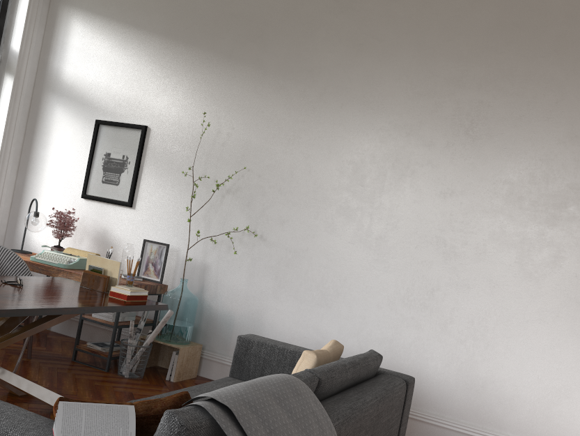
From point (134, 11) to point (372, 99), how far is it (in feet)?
9.06

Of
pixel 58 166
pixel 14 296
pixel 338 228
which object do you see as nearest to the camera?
pixel 14 296

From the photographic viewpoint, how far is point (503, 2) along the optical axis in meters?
4.88

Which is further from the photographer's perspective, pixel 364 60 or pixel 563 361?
pixel 364 60

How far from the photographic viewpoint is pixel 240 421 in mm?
1985

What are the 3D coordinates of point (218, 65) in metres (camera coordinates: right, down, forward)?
(-0.67, -1.43, 5.89)

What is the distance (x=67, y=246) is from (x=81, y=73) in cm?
181

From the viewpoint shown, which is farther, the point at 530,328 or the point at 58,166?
the point at 58,166

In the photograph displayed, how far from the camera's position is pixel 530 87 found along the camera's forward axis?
4.72 meters

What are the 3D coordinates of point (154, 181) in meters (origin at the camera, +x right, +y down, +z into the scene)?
(-1.31, -0.36, 6.05)

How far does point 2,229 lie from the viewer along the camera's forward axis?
6.73m

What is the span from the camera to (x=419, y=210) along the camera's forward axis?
4961mm

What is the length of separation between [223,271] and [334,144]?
152 centimetres

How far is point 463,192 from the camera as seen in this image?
15.9ft

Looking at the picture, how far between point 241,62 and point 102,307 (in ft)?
9.61

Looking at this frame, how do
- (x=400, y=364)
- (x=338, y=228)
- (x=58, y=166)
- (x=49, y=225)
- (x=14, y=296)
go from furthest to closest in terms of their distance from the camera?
(x=58, y=166), (x=49, y=225), (x=338, y=228), (x=400, y=364), (x=14, y=296)

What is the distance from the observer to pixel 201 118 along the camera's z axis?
5907 millimetres

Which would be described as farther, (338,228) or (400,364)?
(338,228)

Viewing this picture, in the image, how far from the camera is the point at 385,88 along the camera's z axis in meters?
5.20

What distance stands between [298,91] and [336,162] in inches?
30.0

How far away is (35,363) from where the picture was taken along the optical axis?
499cm

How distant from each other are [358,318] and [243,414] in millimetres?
3130

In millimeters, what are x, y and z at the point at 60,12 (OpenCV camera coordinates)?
(-2463, -2193, 6788)
